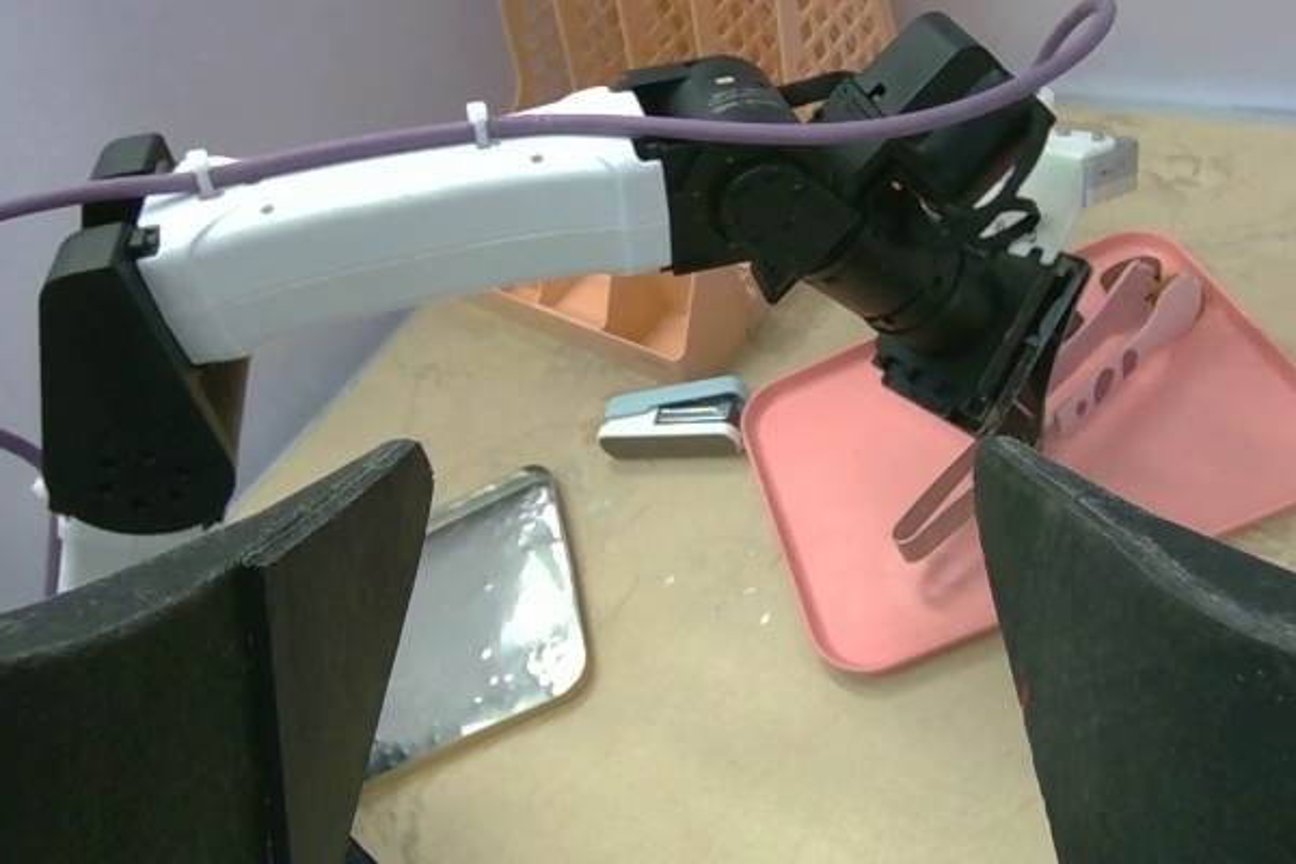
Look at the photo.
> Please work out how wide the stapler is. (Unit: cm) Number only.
4.9
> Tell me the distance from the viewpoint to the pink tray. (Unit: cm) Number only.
51.4
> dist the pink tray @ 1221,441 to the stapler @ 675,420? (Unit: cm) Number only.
32.9
